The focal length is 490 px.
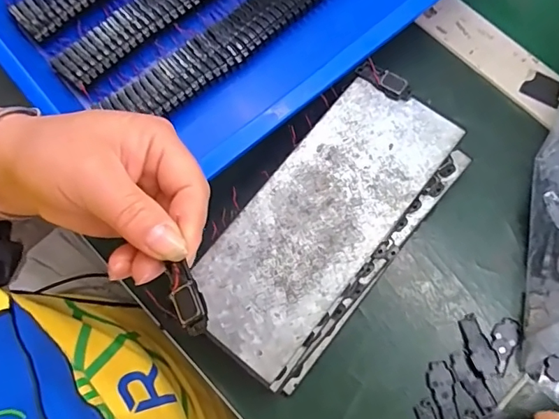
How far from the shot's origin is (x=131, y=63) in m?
0.372

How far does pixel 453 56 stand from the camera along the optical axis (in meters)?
0.378

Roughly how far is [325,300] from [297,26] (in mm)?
216

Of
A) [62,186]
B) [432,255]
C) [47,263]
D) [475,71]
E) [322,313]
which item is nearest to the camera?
[62,186]

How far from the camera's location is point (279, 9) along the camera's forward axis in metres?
0.368

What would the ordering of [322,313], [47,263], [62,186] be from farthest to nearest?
[47,263]
[322,313]
[62,186]

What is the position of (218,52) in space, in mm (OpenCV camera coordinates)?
(-45, -116, 361)

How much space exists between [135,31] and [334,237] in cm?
22.0

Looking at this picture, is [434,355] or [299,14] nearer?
[434,355]

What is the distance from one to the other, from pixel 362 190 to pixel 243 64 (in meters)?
0.139

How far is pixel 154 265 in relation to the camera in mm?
232

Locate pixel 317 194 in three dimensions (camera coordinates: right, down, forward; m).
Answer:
(0.024, -0.009, 0.307)

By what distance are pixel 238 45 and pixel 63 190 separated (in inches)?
7.64

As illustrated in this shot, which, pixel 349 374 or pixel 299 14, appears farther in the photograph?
pixel 299 14

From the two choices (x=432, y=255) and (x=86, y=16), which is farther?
(x=86, y=16)

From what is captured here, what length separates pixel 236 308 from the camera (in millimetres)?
289

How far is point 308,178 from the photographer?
1.020 feet

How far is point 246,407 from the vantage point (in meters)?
0.311

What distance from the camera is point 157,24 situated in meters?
0.372

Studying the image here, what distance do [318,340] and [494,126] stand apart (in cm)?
20.2

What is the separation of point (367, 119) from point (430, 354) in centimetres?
15.8

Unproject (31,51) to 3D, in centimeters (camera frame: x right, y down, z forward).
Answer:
(-19.4, -12.4, 38.3)

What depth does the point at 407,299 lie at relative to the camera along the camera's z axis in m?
0.324
